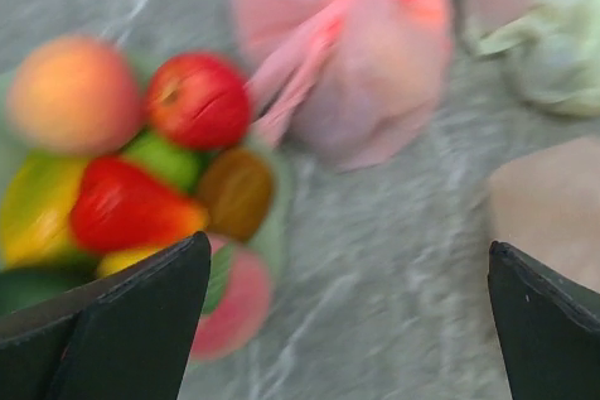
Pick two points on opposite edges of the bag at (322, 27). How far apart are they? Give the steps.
Physical span ≈ 18.6 cm
Opposite edges: (237, 27), (450, 27)
Apparent span = 450 − 237 = 213 px
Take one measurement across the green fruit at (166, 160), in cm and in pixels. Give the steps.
Physical span ≈ 4.8 cm
Opposite edges: (133, 142), (198, 177)
Apparent span = √((198 − 133)² + (177 − 142)²) = 74 px
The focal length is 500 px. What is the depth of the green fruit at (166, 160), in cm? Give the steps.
Depth = focal length × physical span ÷ apparent span = 500 × 4.8 ÷ 74 = 32.4 cm
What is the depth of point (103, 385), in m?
0.091
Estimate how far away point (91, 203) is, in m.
0.278
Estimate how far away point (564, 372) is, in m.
0.092
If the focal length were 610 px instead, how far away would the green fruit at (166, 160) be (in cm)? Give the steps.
Depth = focal length × physical span ÷ apparent span = 610 × 4.8 ÷ 74 = 39.6 cm
